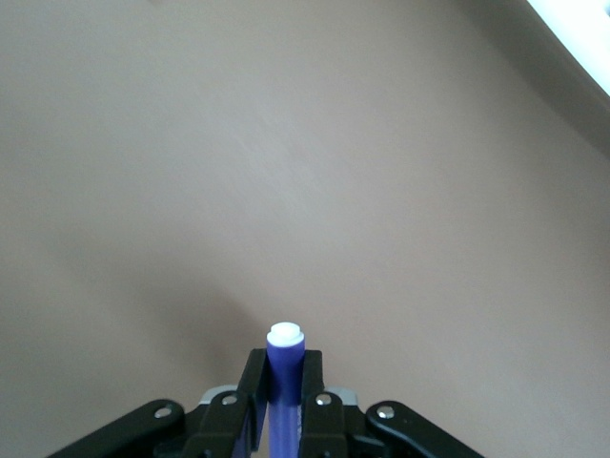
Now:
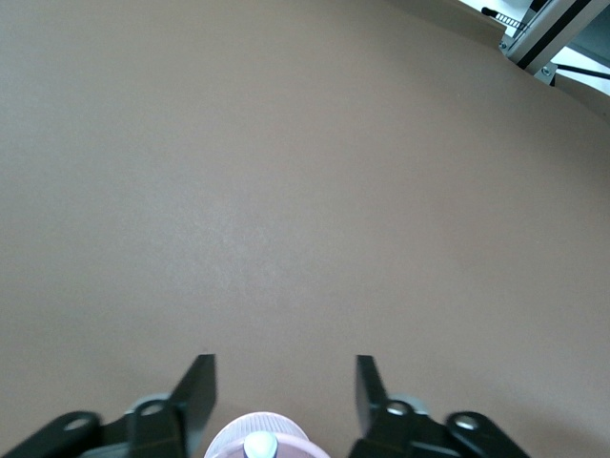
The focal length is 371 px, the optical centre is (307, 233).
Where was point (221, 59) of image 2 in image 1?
[370, 157]
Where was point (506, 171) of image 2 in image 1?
[594, 309]
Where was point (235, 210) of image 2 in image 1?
[359, 317]
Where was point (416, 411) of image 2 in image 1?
on the gripper
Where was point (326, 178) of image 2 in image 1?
[439, 297]
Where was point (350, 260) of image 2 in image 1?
[440, 372]
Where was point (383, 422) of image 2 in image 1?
on the gripper
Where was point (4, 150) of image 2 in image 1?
[173, 235]
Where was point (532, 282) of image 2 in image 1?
[577, 409]
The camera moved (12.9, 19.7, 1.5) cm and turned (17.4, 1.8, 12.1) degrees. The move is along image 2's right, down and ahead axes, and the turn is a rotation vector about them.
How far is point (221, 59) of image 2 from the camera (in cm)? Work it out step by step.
Match in image 1: (370, 157)
Lens distortion: small
Corrected for the turn = (370, 157) rotated by (-17.4, -1.8, -12.1) degrees = (352, 260)
Parallax in y = 260 − 59 = 201 px
Pixels from centre = 260 − 233 = 27 px
Depth = (focal length × move down − pixels from centre × move ahead) ÷ parallax = (371 × 19.7 − 27 × 1.5) ÷ 201 = (7308.7 − 40.5) ÷ 201 = 7268.2 ÷ 201 = 36.2 cm
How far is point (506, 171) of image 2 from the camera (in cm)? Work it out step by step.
Match in image 1: (594, 309)
Lens distortion: small
Corrected for the turn = (594, 309) rotated by (-17.4, -1.8, -12.1) degrees = (622, 365)
Parallax in y = 365 − 171 = 194 px
Pixels from centre = 365 − 233 = 132 px
Depth = (focal length × move down − pixels from centre × move ahead) ÷ parallax = (371 × 19.7 − 132 × 1.5) ÷ 194 = (7308.7 − 198) ÷ 194 = 7110.7 ÷ 194 = 36.7 cm
